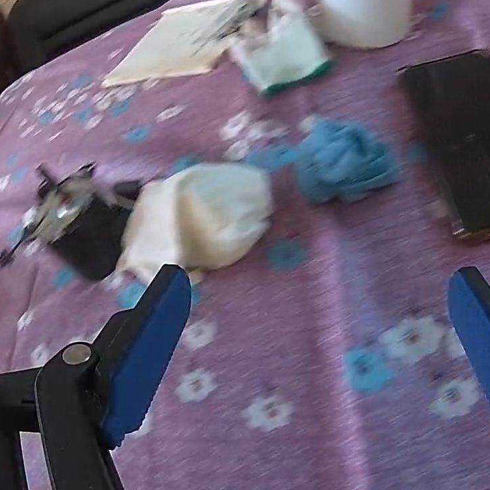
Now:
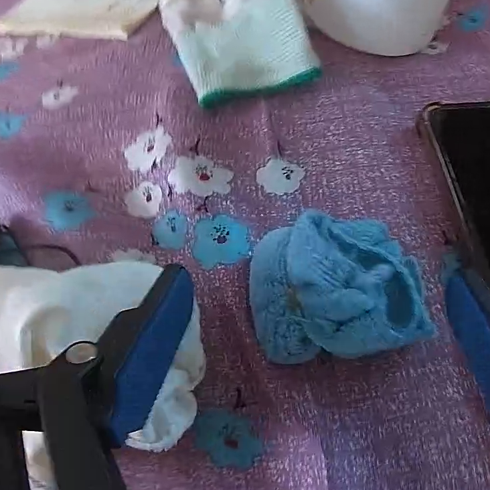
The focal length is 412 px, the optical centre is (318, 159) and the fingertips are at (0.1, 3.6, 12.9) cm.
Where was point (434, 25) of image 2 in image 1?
[406, 20]
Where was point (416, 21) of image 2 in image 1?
[389, 21]
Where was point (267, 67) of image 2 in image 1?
[299, 66]
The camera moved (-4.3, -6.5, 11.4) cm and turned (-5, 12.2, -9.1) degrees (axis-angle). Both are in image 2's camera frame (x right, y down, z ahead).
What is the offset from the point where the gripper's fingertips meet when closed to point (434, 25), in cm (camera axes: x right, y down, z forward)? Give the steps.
Same point in image 1: (406, 20)
Lens distortion: large, but it has little effect on this depth
Corrected for the turn = (406, 20) rotated by (5, -12.2, 9.1) degrees = (342, -8)
Parallax in x = 342 - 434 = -92 px
Pixels from centre = 342 - 318 = 24 px
Depth = (focal length * move right - pixels from centre * move ahead) / parallax = (412 * (-4.3) - 24 * 11.4) / (-92) = (-1771.6 - 273.6) / (-92) = -2045.2 / (-92) = 22.2 cm
Right of the camera: about 6.7 cm
Down from the camera: about -7.8 cm
From the fingertips = (right, down, depth) - fingertips = (6.7, -7.8, 22.2) - (0.1, 3.6, 12.9) = (6.6, -11.4, 9.3) cm
Is that point where the fingertips would close? no
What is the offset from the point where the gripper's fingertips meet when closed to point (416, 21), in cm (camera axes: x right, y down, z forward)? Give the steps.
Same point in image 1: (389, 21)
Lens distortion: large, but it has little effect on this depth
Corrected for the turn = (389, 21) rotated by (5, -12.2, 9.1) degrees = (326, -11)
Parallax in x = 326 - 416 = -90 px
Pixels from centre = 326 - 318 = 8 px
Depth = (focal length * move right - pixels from centre * move ahead) / parallax = (412 * (-4.3) - 8 * 11.4) / (-90) = (-1771.6 - 91.2) / (-90) = -1862.8 / (-90) = 20.7 cm
Right of the camera: about 5.2 cm
Down from the camera: about -7.4 cm
From the fingertips = (right, down, depth) - fingertips = (5.2, -7.4, 20.7) - (0.1, 3.6, 12.9) = (5.1, -11.0, 7.8) cm
Is that point where the fingertips would close? no
